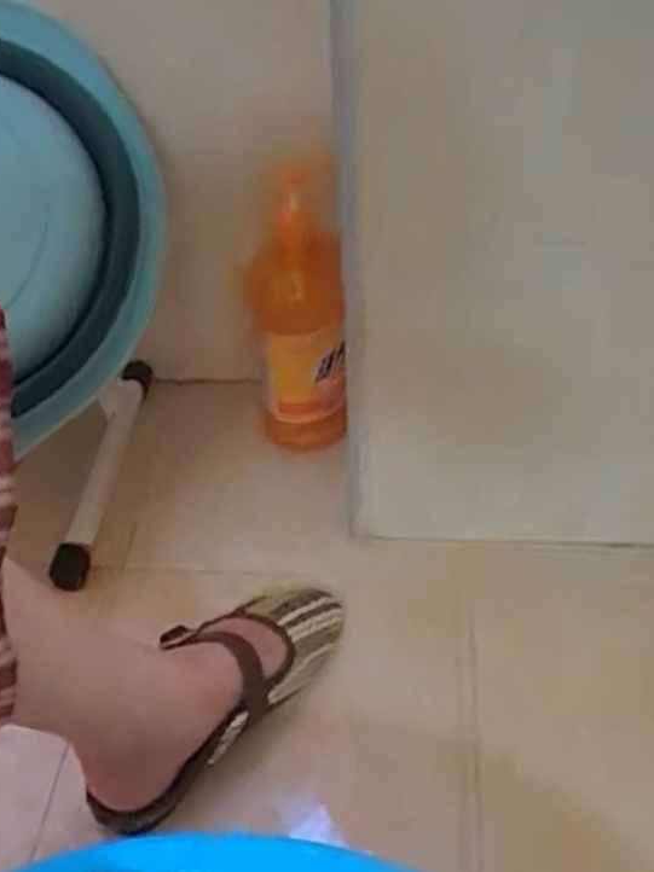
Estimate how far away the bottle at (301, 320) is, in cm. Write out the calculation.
Edges: (284, 162), (309, 451)
Physical size ≈ 26.6 cm
Size in the image = √((309 − 284)² + (451 − 162)²) = 290 px
Focal length ≈ 950 px
Distance from the camera = focal length × physical size ÷ size in the image = 950 × 26.6 ÷ 290 = 87.1 cm
